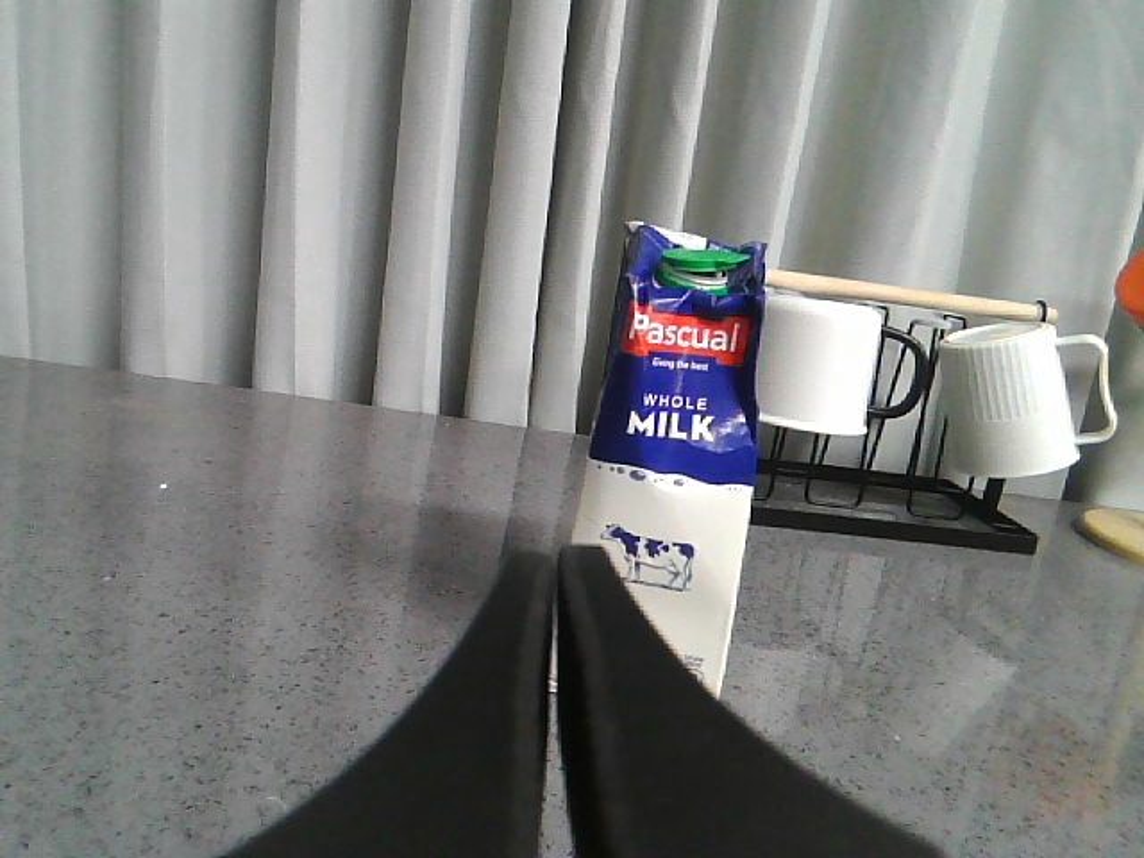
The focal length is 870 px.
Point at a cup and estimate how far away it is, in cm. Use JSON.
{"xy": [1003, 374], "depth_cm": 61.1}
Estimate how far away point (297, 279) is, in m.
0.749
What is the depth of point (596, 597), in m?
0.101
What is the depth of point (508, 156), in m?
0.729
